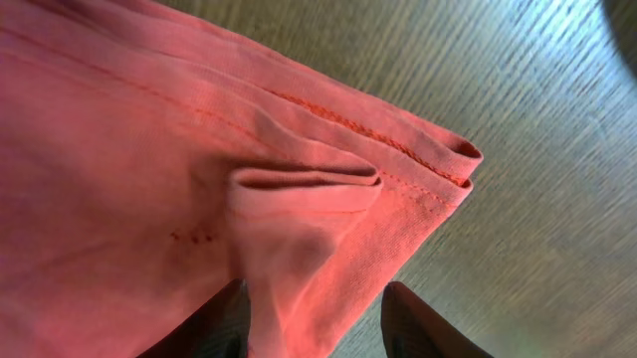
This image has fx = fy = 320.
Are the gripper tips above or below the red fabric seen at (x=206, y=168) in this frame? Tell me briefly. In the frame, the gripper tips are below the red fabric seen at (x=206, y=168).
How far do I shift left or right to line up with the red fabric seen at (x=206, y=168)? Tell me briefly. 0.037 m left.
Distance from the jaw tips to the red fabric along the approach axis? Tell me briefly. That'd be 0.029 m.
